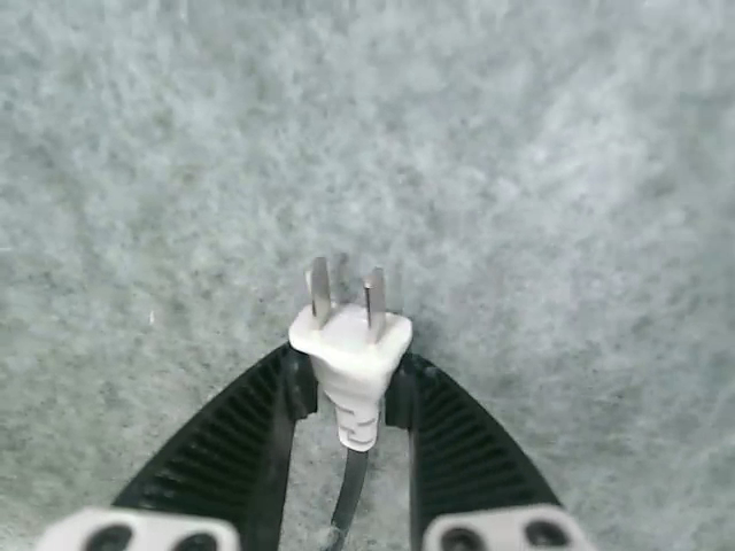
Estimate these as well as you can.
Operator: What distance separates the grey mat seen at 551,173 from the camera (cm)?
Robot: 9.3 cm.
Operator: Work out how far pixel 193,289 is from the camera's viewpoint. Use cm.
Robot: 11.7 cm.
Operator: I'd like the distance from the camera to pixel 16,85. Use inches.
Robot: 4.0 in.
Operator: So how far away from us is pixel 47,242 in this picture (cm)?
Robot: 11.7 cm.
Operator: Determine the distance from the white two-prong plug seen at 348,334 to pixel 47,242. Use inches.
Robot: 2.8 in.
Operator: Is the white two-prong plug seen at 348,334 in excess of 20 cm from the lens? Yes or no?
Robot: No.
